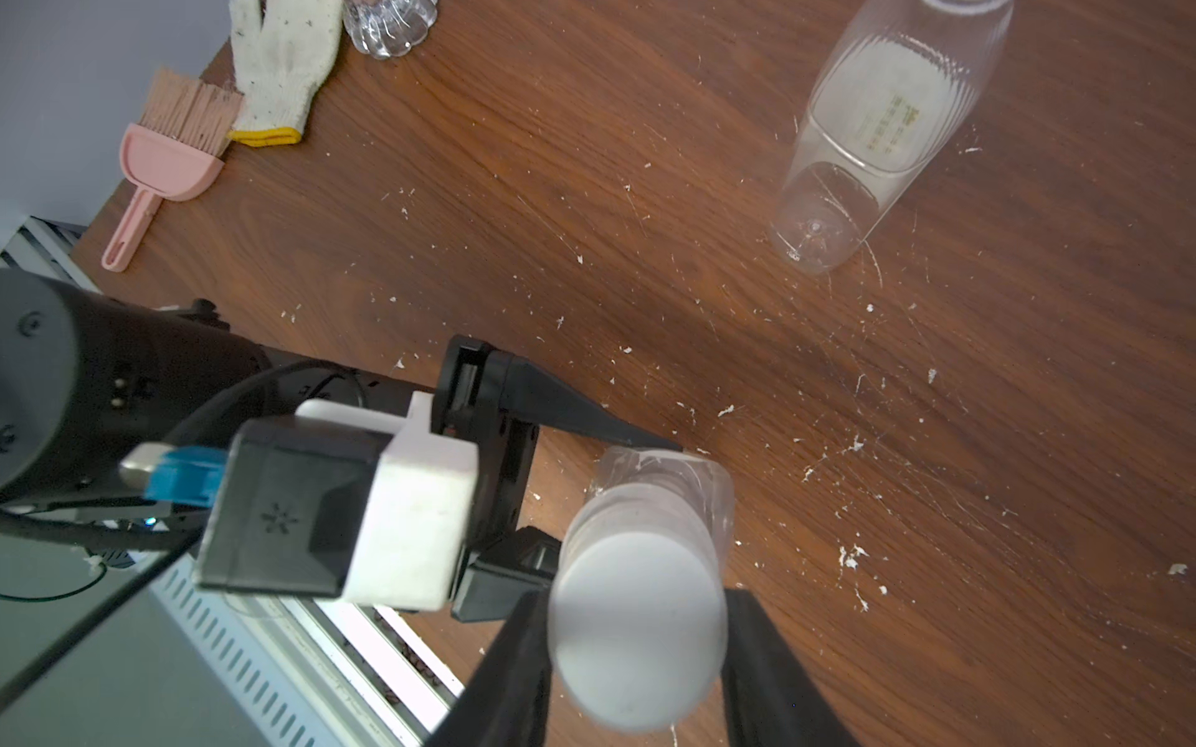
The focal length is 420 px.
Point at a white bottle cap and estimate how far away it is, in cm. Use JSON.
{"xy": [638, 630], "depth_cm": 8.4}
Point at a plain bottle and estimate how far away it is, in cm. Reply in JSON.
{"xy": [873, 142], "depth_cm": 18.7}
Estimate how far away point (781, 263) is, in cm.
31.8
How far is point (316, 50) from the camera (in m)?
0.402
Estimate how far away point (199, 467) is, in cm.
9.0
